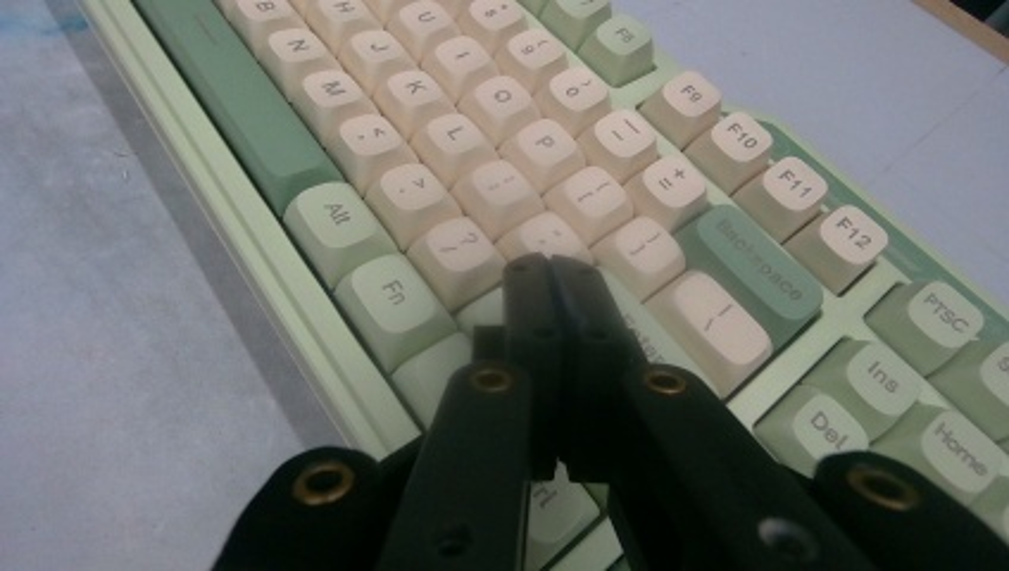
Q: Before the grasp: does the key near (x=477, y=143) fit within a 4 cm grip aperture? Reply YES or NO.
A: YES.
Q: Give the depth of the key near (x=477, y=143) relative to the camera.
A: 0.131 m.
